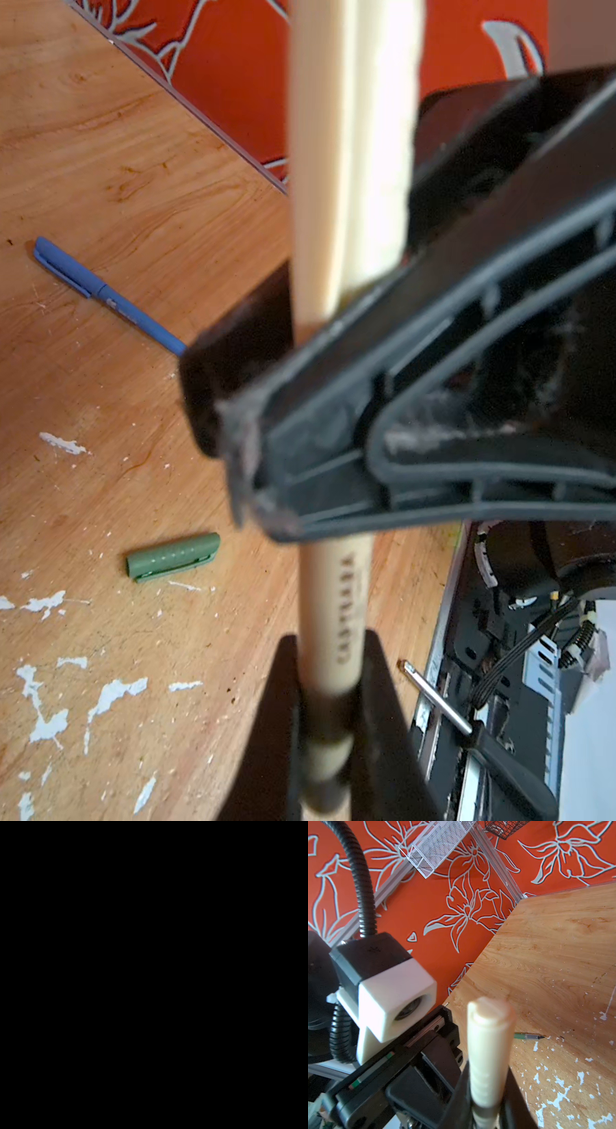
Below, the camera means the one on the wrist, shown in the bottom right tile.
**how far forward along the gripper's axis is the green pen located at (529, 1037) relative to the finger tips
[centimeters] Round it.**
~22 cm

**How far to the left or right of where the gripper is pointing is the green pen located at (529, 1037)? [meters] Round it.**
Right: 0.10 m

